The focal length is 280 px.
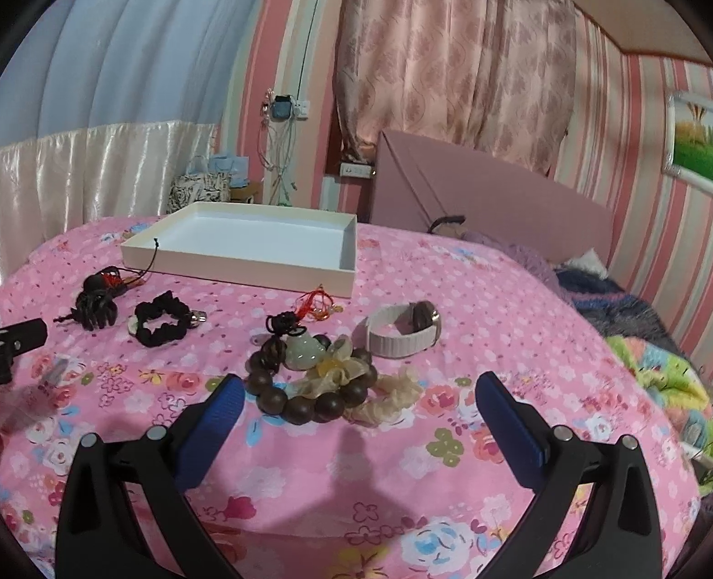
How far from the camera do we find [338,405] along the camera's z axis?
0.168 m

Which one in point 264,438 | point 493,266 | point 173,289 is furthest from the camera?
point 493,266

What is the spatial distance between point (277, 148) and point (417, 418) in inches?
52.44

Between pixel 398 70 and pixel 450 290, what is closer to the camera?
pixel 450 290

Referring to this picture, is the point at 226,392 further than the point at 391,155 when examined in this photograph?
No

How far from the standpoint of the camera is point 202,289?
0.961 feet

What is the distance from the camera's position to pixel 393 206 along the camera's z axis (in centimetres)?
125.6

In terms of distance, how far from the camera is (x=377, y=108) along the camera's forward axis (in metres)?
1.131

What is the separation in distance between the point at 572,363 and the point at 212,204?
64.8cm

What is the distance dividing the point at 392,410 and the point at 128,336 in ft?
0.801

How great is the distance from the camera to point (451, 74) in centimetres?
103.6

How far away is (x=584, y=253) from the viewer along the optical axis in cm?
153.8

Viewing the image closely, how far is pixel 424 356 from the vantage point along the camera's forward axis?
0.250 m

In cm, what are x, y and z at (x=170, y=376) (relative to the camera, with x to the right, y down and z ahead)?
(-14.5, 6.7, 17.6)

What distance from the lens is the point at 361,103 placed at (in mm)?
1108

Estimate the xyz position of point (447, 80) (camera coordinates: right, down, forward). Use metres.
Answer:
(0.445, -1.031, 1.048)

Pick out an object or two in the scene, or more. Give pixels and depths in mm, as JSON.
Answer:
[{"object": "tray", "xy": [239, 266], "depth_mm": 301}]

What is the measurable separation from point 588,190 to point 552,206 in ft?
1.884
